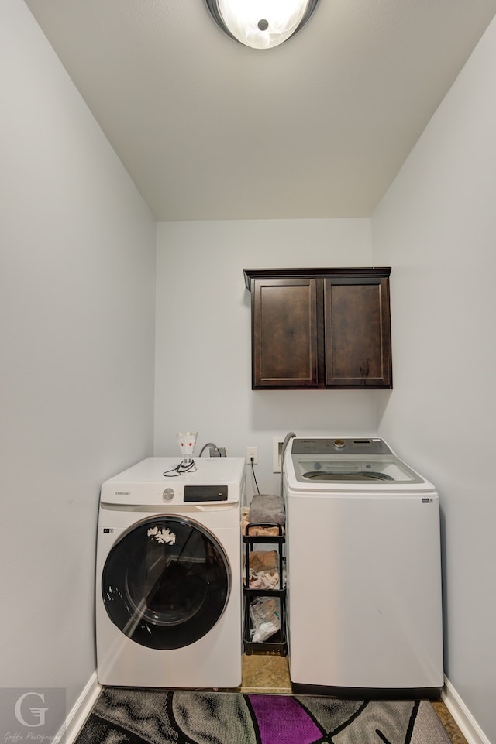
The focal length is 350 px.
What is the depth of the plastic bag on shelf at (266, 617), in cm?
173.5
